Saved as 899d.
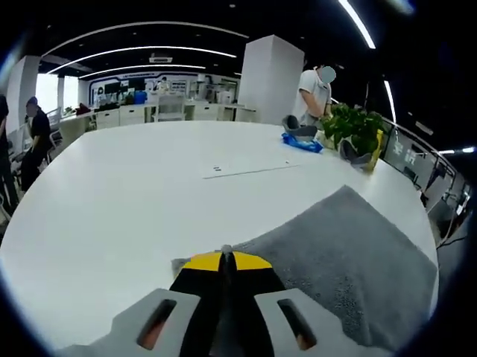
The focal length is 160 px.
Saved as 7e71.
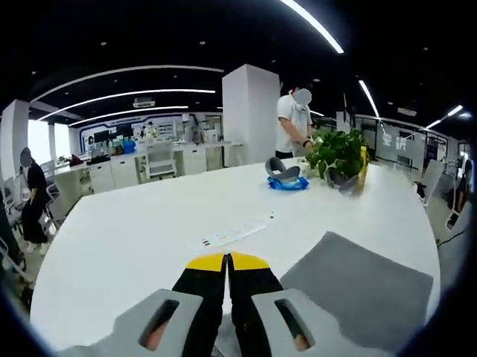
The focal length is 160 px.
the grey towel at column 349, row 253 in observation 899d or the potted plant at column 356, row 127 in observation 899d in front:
The grey towel
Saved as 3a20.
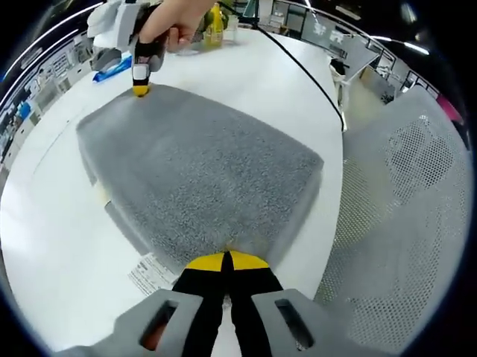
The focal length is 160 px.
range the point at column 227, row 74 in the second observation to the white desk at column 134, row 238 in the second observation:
4.33 m
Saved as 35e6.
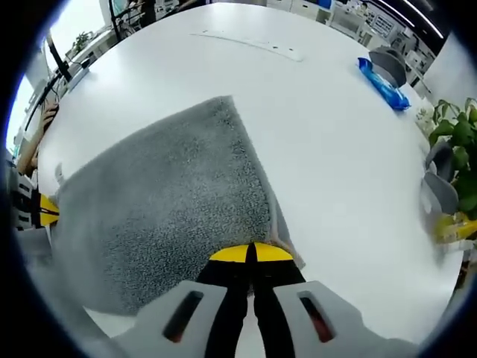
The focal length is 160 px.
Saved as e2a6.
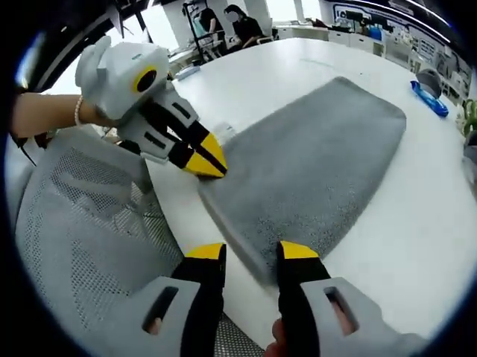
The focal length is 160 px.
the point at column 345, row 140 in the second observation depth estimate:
0.58 m
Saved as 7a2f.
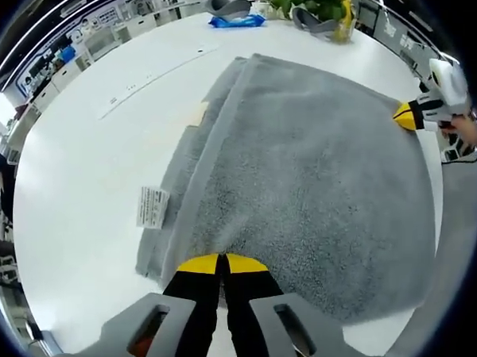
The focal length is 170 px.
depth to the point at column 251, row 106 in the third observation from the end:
0.17 m
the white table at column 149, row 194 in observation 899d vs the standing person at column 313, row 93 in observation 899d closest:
The white table
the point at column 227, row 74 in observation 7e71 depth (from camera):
3.49 m
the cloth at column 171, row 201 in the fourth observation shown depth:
0.12 m
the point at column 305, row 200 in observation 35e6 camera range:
0.14 m
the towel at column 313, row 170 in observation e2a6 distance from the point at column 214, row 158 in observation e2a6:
0.11 m
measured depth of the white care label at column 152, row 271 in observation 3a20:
0.11 m
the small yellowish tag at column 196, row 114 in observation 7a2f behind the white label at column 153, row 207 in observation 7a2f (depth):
0.06 m
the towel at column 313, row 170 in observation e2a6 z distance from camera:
0.17 m
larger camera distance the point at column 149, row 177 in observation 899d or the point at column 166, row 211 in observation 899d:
The point at column 149, row 177 in observation 899d
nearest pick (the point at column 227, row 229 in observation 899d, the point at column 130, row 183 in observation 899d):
The point at column 227, row 229 in observation 899d
